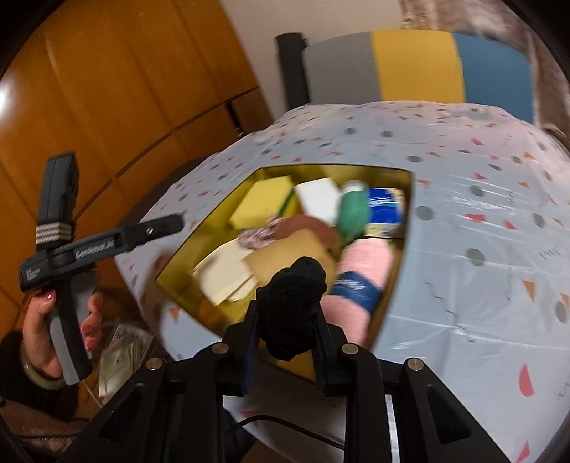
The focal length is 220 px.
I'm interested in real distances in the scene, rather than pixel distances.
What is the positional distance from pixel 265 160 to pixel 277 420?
1.823ft

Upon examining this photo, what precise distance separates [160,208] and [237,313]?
532 mm

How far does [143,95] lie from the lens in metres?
0.69

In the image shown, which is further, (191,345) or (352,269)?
(191,345)

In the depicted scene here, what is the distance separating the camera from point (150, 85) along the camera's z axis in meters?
0.70

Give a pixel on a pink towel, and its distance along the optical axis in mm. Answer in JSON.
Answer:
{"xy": [363, 281], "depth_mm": 183}

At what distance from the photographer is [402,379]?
0.203ft

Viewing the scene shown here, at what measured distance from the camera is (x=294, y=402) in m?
0.17

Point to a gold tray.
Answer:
(401, 264)

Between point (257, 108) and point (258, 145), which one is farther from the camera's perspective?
point (257, 108)

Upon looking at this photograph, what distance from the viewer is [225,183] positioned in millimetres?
530

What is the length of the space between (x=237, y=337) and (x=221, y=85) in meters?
1.45

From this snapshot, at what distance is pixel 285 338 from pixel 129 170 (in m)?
1.05

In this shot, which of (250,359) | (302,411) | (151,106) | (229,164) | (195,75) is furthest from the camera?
(195,75)

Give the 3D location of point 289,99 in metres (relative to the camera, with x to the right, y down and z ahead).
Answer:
(0.038, -0.886, 1.078)

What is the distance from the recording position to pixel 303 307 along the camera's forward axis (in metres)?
0.09

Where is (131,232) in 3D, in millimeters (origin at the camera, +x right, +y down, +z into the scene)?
(-116, -13, 138)

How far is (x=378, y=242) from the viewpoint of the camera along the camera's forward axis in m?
0.21

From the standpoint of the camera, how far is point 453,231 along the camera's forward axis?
0.742 feet
